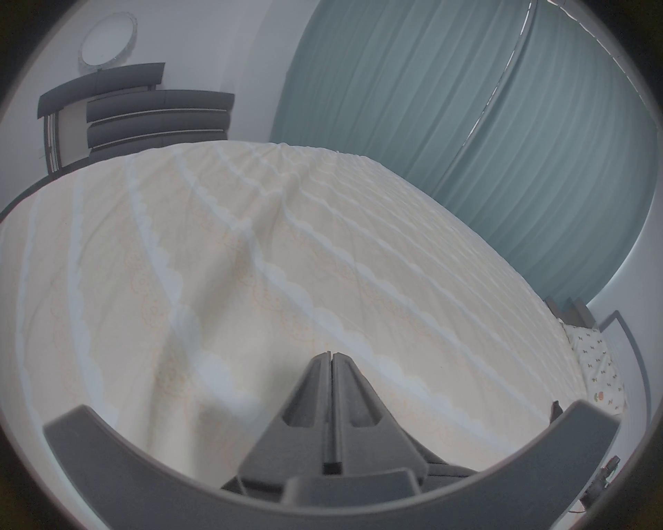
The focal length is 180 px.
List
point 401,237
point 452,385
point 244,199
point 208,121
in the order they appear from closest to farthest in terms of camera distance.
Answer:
point 452,385
point 244,199
point 401,237
point 208,121

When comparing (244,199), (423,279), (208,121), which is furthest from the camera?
(208,121)

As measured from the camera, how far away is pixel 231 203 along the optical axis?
181mm

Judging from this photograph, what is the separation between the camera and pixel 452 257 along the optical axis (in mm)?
329

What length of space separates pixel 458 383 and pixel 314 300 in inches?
6.02

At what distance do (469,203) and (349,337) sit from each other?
1.333 metres

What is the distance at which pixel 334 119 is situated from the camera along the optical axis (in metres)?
1.248

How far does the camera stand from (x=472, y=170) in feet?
2.882

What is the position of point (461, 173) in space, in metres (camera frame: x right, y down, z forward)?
(0.852, -0.596, 0.924)

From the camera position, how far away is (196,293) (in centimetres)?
9.9

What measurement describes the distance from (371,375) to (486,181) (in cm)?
136.9

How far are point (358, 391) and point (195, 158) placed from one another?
13.52 inches

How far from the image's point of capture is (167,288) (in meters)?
0.095

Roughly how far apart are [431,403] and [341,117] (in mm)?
1715

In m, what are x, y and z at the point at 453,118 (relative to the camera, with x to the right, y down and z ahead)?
(0.786, -0.936, 0.794)

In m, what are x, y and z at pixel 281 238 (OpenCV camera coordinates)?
(-0.048, -0.026, 0.172)

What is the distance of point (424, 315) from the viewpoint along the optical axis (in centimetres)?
17.0

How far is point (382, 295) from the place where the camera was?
16.9 centimetres

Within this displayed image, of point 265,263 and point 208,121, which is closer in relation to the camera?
point 265,263

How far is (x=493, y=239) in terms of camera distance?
97.2cm

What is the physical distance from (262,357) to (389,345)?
0.094 m

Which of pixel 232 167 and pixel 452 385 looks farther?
pixel 232 167

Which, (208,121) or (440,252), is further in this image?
(208,121)
